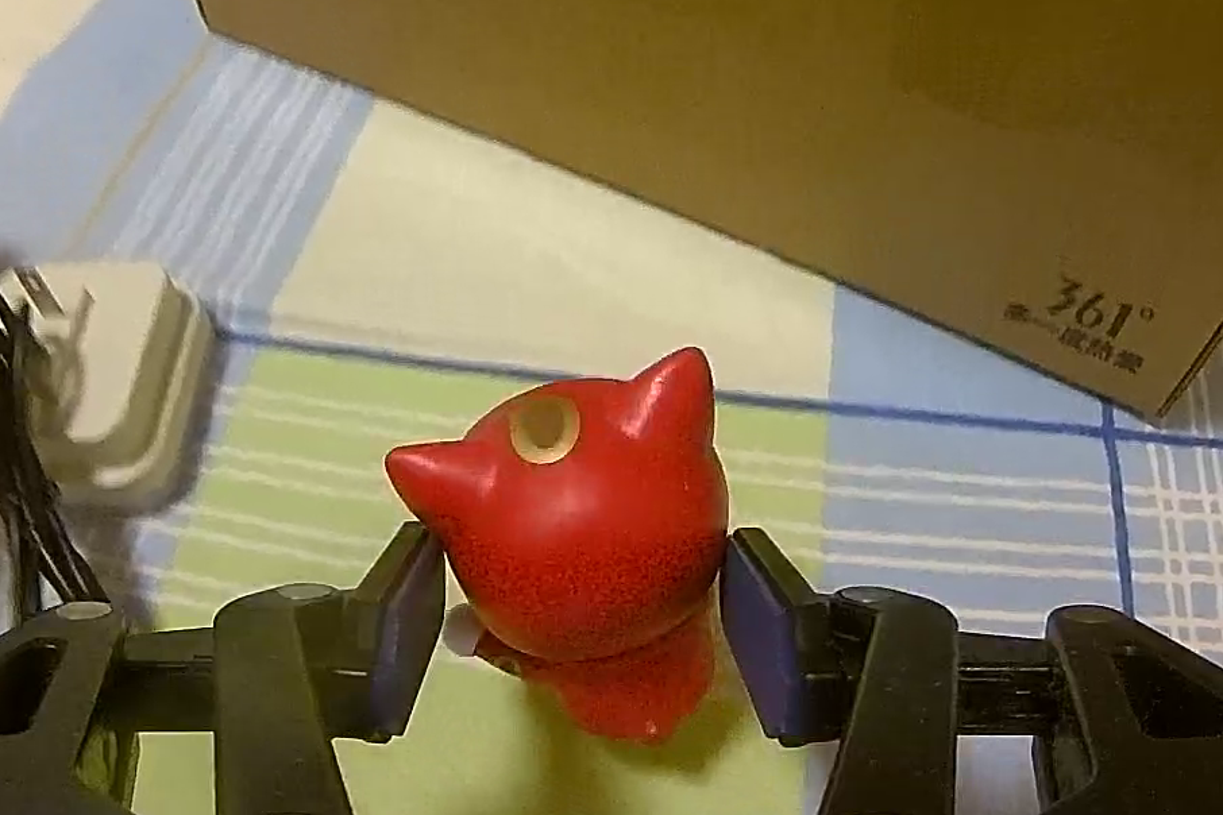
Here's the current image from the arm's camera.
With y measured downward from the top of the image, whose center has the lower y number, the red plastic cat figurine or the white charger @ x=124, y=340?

the white charger

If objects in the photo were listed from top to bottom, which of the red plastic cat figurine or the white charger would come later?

the red plastic cat figurine

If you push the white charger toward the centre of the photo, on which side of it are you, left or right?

left

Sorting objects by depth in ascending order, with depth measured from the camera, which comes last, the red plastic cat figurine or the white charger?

the white charger

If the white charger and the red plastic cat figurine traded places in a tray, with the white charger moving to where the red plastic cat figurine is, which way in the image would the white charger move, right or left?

right

